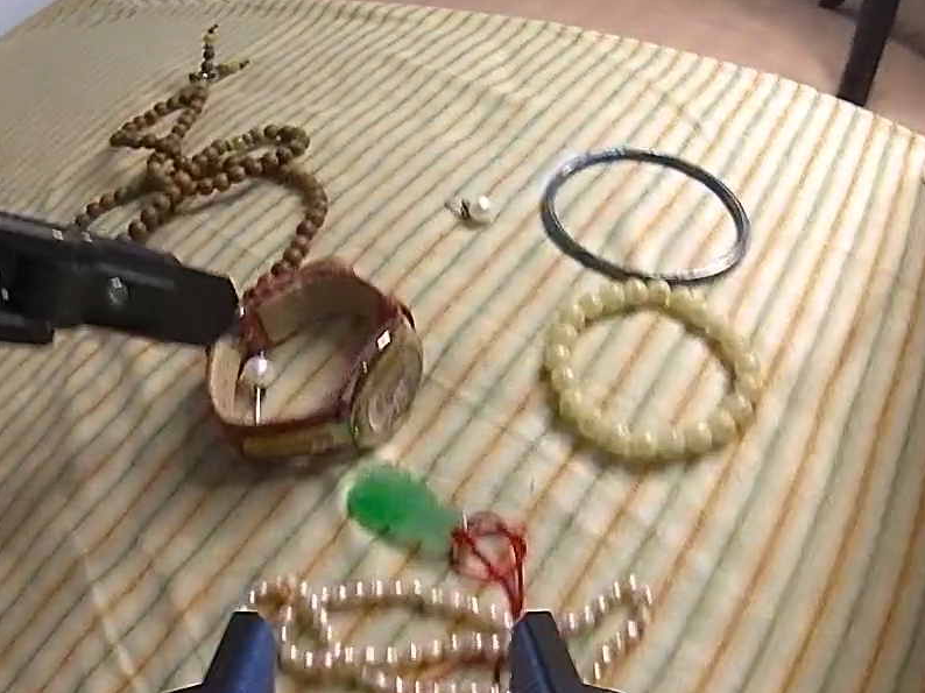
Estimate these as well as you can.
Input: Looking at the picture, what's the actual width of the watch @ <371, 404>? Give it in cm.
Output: Just about 6.0 centimetres.
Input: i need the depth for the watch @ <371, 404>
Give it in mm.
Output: I'd estimate 181 millimetres.
